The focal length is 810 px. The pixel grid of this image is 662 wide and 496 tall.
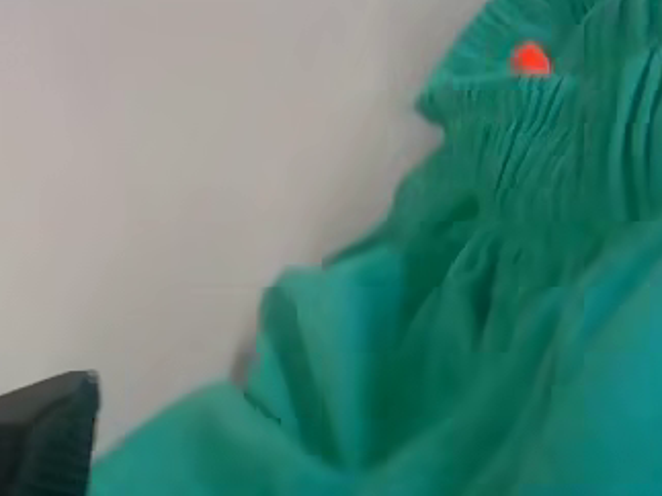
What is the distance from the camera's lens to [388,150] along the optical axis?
0.298m

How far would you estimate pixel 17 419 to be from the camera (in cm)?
7.8

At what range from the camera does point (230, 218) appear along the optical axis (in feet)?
0.886

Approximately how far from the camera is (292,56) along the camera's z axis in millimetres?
347

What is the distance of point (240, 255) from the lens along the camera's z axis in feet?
0.837

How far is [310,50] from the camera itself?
35.0 cm

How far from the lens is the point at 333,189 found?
282mm

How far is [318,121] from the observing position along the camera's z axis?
312mm

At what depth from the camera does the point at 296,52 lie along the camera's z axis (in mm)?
350
